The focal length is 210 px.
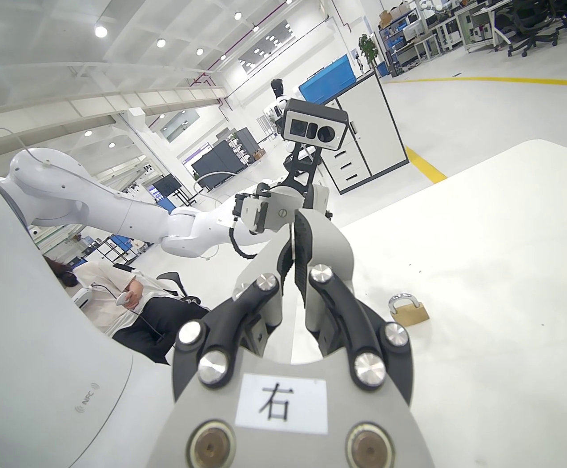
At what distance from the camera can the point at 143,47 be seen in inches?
155.26

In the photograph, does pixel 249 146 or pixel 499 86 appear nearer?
pixel 499 86

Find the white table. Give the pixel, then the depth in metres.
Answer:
[488,249], 0.302 metres

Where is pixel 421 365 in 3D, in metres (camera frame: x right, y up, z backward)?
(0.170, -0.162, -0.256)

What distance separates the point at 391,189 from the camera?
6.399 ft

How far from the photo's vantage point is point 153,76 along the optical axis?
4881mm

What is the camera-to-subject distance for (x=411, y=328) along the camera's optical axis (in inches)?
11.66

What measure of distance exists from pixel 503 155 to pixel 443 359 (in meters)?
0.445

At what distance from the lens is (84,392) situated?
0.272 meters

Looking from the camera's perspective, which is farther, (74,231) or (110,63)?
(74,231)

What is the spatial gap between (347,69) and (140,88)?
583.0cm

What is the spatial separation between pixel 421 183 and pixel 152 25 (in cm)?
549.6

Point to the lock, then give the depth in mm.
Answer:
(408, 310), 294 mm

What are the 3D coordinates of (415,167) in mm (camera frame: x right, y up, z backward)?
(1300, 655, -1989)

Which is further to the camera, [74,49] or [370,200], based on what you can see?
[74,49]

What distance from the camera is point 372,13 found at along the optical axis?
442.4 centimetres

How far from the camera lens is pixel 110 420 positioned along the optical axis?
0.909 ft

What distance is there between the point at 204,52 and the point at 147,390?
24.403 feet

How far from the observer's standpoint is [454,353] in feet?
0.801
